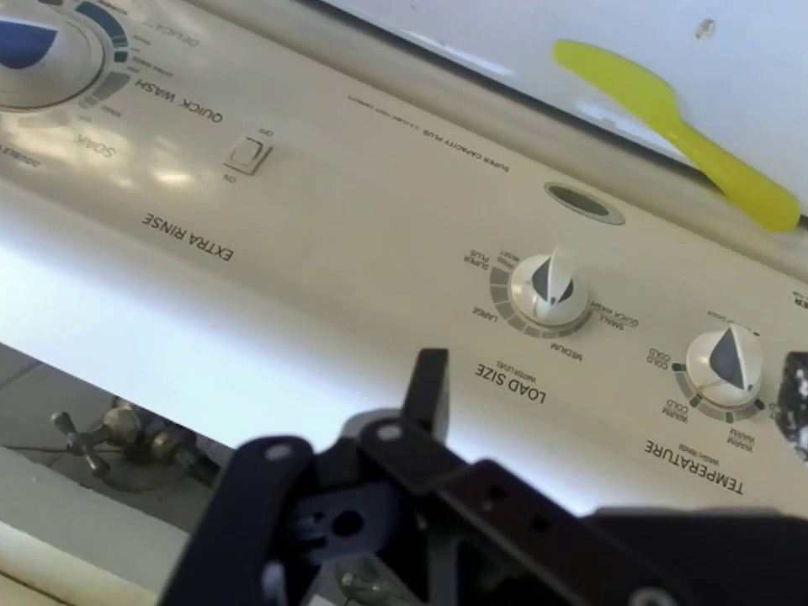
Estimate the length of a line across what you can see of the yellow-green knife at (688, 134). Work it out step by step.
Physical size ~ 16.7 cm
Endpoints: (573, 41), (798, 222)
Size in the image = sqrt((798 - 573)**2 + (222 - 41)**2) = 289 px
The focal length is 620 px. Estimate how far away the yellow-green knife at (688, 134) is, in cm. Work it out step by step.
Depth = focal length * physical size / size in the image = 620 * 16.7 / 289 = 35.8 cm
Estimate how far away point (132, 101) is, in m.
0.31
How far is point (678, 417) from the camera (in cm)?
29.8
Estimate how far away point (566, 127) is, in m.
0.37
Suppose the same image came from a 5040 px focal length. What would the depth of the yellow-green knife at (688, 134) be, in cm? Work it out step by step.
Depth = focal length * physical size / size in the image = 5040 * 16.7 / 289 = 291.2 cm
